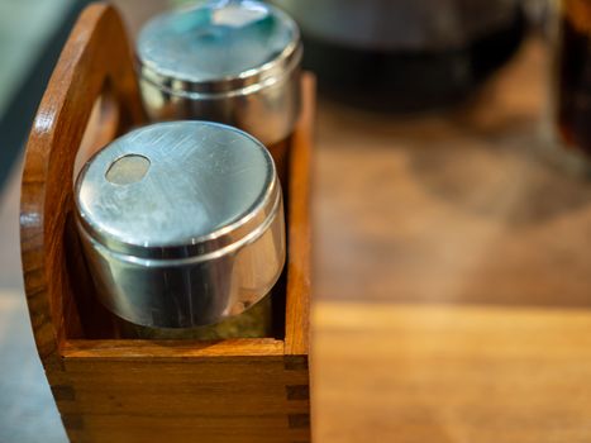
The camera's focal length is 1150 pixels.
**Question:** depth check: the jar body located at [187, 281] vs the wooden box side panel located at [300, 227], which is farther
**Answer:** The wooden box side panel.

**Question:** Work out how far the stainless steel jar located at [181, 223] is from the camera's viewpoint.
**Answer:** Around 36.2 centimetres.

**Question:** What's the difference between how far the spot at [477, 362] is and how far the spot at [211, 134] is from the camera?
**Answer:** Around 13.4 centimetres.

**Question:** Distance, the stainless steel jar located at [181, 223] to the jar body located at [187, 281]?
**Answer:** Around 1.9 centimetres.

